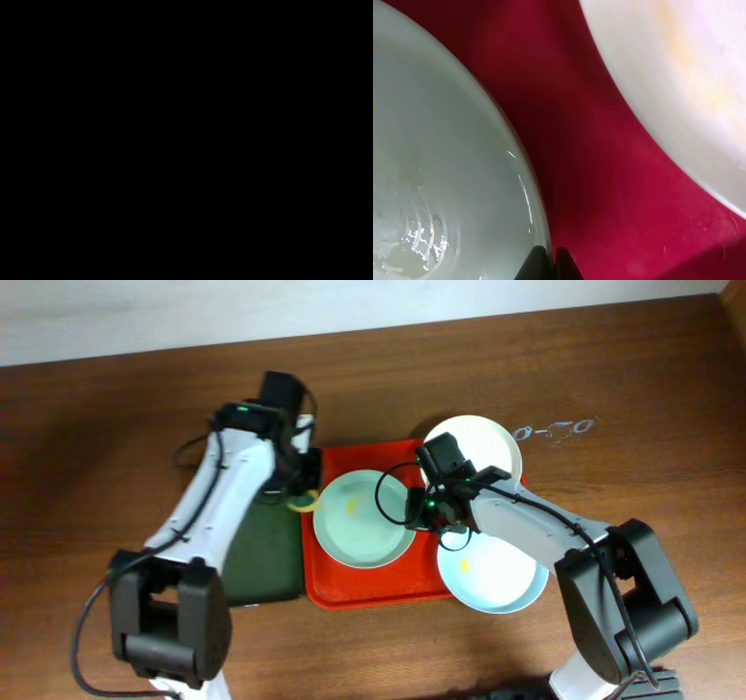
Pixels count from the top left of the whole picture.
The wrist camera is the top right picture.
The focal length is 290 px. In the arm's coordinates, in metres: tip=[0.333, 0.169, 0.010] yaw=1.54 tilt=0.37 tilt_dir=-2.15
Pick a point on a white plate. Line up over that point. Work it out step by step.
White plate: at (727, 105)
Spot straight below the gripper: (562, 235)
Offset right in the image ≈ 0.047 m
Offset up in the image ≈ 0.051 m
Image right, in the arm's axes = (cos(yaw), sin(yaw)) = (cos(1.54), sin(1.54)) = (0.031, 1.000)
Image up, in the arm's axes = (-sin(yaw), cos(yaw)) = (-1.000, 0.031)
Move = offset right * image right + offset up * image up = 0.047 * (0.031, 1.000) + 0.051 * (-1.000, 0.031) = (-0.050, 0.049) m
New position = tip + move = (0.333, 0.169) + (-0.050, 0.049) = (0.283, 0.218) m
Distance to move = sqrt((-0.050)^2 + 0.049^2) = 0.070 m
Lined up before moving (within 0.02 m)? 0.070 >= 0.02, so no
